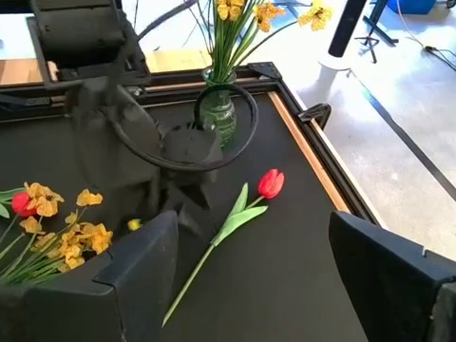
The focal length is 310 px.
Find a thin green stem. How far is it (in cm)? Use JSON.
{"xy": [211, 247], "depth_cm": 41.3}
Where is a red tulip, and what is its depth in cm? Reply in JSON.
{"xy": [21, 199], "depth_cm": 39.0}
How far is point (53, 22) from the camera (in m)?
0.236
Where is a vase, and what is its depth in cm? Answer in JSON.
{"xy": [218, 109], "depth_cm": 47.8}
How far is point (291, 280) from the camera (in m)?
0.403
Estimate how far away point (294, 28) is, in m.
2.756
